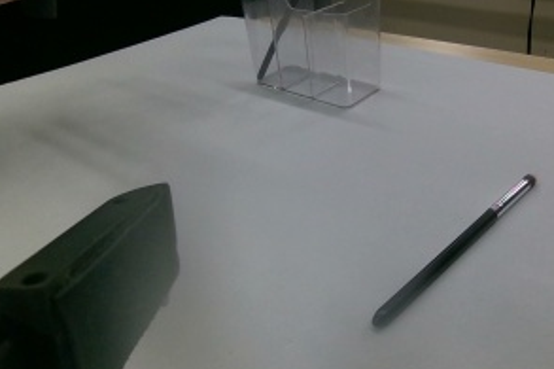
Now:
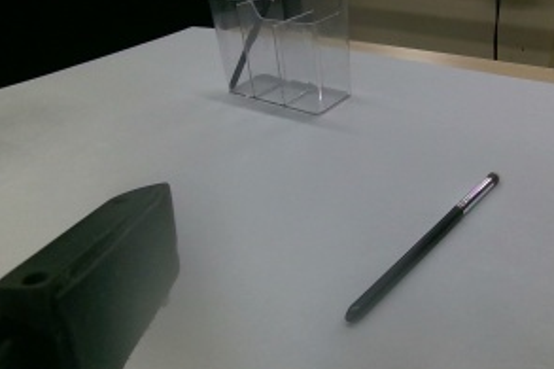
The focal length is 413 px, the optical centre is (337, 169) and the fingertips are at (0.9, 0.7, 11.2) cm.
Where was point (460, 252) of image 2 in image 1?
[493, 257]
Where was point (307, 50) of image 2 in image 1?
[337, 41]
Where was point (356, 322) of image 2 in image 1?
[383, 327]
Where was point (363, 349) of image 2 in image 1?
[388, 353]
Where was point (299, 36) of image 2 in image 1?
[330, 27]
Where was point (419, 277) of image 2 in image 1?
[449, 281]
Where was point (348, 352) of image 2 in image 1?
[373, 356]
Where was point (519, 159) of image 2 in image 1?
out of view
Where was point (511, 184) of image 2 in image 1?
[548, 187]
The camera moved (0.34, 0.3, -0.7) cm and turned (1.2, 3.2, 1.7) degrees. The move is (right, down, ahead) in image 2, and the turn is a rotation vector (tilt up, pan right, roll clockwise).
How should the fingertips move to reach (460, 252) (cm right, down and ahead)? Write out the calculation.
Same point in image 1: (493, 257)
Lens distortion: small
With the camera's turn undone = (493, 257) rotated by (-1.2, -3.2, -1.7) degrees = (470, 260)
Shift in x = 470 - 460 = 10 px
Pixels from centre = 470 - 337 = 133 px
Depth = (focal length · move right - pixels from centre · move ahead) / shift = (413 · 0.34 - 133 · (-0.7)) / 10 = (140.42 - (-93.1)) / 10 = 233.52 / 10 = 23.4 cm
Right of the camera = (x - centre x) · depth / focal length = (460 - 337) · 23.4 / 413 = 7.0 cm
Down from the camera = (y - centre y) · depth / focal length = (252 - 169) · 23.4 / 413 = 4.7 cm
Offset = (right, down, depth) - fingertips = (7.0, 4.7, 23.4) - (0.9, 0.7, 11.2) = (6.1, 4.0, 12.2) cm
Would closing now pinch that exact spot? no
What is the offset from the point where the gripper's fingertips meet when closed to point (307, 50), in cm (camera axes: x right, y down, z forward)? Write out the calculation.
Same point in image 1: (337, 41)
Lens distortion: small
With the camera's turn undone = (337, 41) rotated by (-1.2, -3.2, -1.7) degrees = (310, 51)
Shift in x = 310 - 307 = 3 px, too small to triangulate
Estimated depth ≈ 35.0 cm
Right of the camera = (x - centre x) · depth / focal length = (307 - 337) · 35.0 / 413 = -2.5 cm
Down from the camera = (y - centre y) · depth / focal length = (50 - 169) · 35.0 / 413 = -10.1 cm
Offset = (right, down, depth) - fingertips = (-2.5, -10.1, 35.0) - (0.9, 0.7, 11.2) = (-3.4, -10.8, 23.8) cm
Would closing now pinch that exact spot? no
